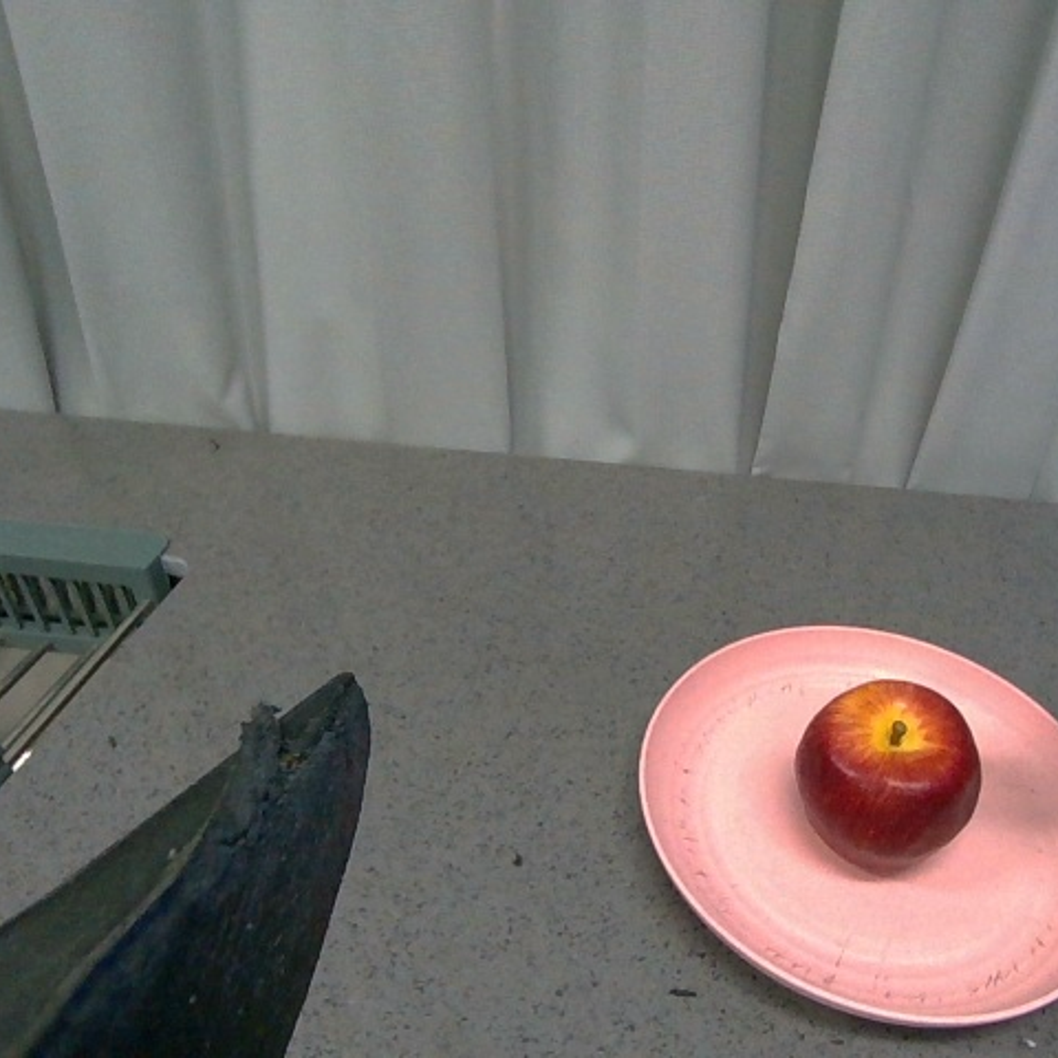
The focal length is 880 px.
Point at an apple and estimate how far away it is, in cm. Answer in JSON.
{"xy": [889, 754], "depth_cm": 37.8}
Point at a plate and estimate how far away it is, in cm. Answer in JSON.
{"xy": [970, 937], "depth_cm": 38.1}
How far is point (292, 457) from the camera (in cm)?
72.6
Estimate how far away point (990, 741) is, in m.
0.471
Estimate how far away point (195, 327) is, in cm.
71.0
